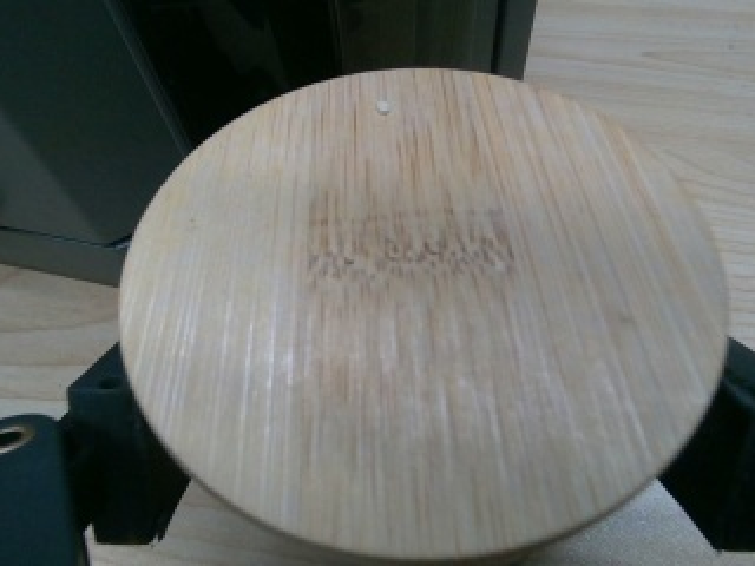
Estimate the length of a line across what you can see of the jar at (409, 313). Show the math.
Actual size ≈ 6.0 cm
Endpoints: (119, 313), (727, 313)
Apparent size = 727 - 119 = 608 px
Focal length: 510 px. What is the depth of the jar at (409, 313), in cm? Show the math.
Distance = focal length · actual size / apparent size = 510 · 6.0 / 608 = 5.0 cm
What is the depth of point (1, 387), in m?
0.149
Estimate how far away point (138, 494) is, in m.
0.068
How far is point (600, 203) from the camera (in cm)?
6.1
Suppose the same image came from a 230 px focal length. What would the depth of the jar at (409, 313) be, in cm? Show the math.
Distance = focal length · actual size / apparent size = 230 · 6.0 / 608 = 2.3 cm
